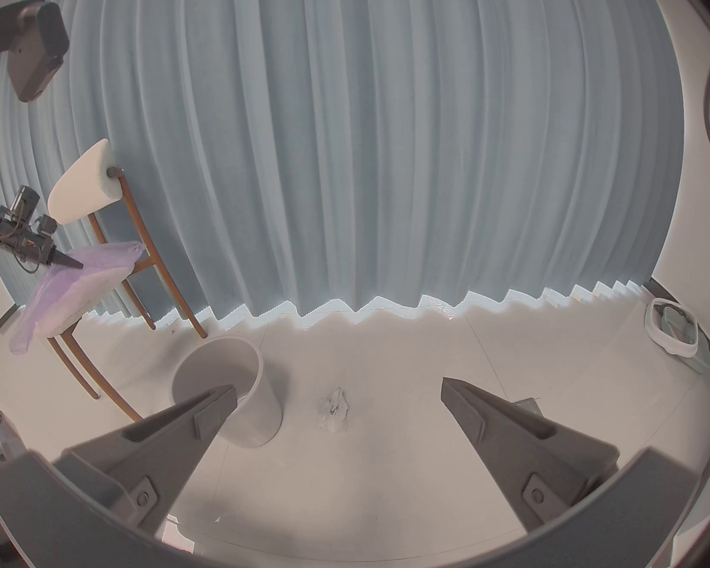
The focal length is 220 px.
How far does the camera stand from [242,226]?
2.254ft

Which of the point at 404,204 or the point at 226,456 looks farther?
the point at 404,204

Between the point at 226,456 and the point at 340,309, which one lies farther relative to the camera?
the point at 340,309

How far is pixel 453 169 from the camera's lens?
1.951 ft

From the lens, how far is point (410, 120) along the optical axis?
51.2cm

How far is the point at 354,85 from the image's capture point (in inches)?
17.93

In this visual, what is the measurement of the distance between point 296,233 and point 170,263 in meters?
0.477

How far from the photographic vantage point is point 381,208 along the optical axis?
67.0 centimetres

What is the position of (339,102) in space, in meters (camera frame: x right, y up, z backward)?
(-0.036, 0.478, -0.485)

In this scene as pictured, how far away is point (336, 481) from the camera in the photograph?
39.5cm

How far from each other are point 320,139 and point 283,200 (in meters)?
0.211

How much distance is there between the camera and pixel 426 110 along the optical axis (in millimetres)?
492

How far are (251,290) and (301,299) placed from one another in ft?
0.662

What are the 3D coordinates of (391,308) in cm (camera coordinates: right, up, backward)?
(14.6, -9.9, -89.1)

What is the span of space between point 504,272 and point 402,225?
50.1 cm

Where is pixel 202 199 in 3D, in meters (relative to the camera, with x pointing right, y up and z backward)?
(-0.519, 0.289, -0.635)

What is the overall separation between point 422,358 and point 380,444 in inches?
12.04

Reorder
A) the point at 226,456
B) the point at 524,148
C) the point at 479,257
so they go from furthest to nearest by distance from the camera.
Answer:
1. the point at 479,257
2. the point at 524,148
3. the point at 226,456

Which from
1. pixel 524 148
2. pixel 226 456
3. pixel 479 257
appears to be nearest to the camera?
pixel 226 456

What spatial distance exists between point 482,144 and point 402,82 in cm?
29.2

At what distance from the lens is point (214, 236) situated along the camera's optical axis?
2.346ft

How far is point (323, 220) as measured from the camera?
0.674 m

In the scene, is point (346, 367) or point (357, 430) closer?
point (357, 430)
